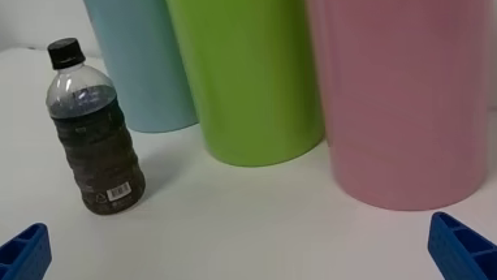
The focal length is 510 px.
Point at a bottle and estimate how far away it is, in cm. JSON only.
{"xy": [95, 132], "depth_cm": 49.5}
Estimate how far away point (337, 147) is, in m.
0.48
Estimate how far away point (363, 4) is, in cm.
38.2
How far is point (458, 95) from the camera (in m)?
0.41
